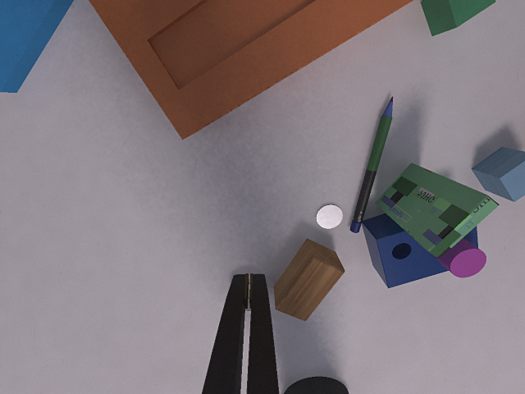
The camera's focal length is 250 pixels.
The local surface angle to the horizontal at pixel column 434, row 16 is 90°.
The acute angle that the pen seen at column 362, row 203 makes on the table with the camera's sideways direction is 84°.
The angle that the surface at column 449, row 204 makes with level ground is 90°.
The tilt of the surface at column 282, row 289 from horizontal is 90°.
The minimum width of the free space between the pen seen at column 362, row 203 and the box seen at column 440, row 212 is 0.9 centimeters.
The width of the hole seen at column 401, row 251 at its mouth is 1.6 centimeters.
